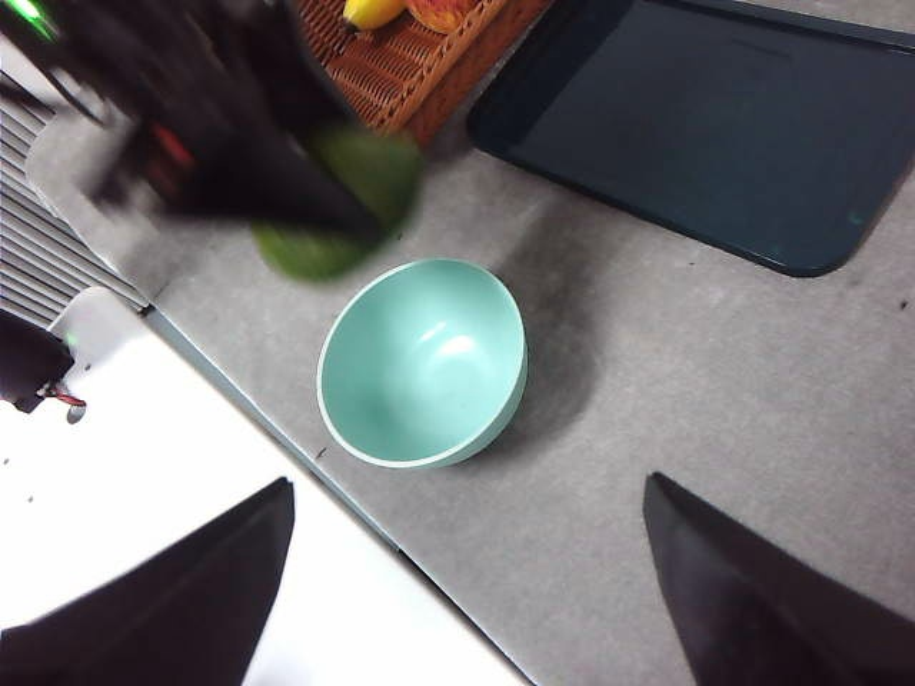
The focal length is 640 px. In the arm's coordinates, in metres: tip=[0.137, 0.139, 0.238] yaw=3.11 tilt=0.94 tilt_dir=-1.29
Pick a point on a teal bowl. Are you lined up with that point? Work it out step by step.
Teal bowl: at (423, 358)
Spot straight below the gripper: (651, 615)
Gap right in the picture: about -0.116 m
Gap up in the picture: about 0.149 m
Picture right, in the arm's axes = (cos(yaw), sin(yaw)) = (cos(3.11), sin(3.11)) = (-1.000, 0.032)
Picture up, in the arm's axes = (-sin(yaw), cos(yaw)) = (-0.032, -1.000)
Move = gap right * picture right + gap up * picture up = -0.116 * (-1.000, 0.032) + 0.149 * (-0.032, -1.000) = (0.111, -0.153) m
New position = tip + move = (0.137, 0.139) + (0.111, -0.153) = (0.248, -0.014) m
Distance to move = sqrt(0.111^2 + (-0.153)^2) = 0.189 m
Lined up (within 0.02 m)? 0.189 >= 0.02, so no
